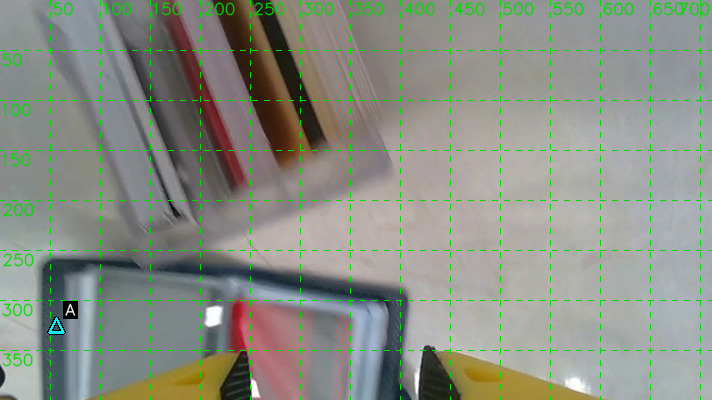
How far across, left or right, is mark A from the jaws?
Left by 13.7 cm

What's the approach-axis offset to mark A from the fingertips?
11.2 cm

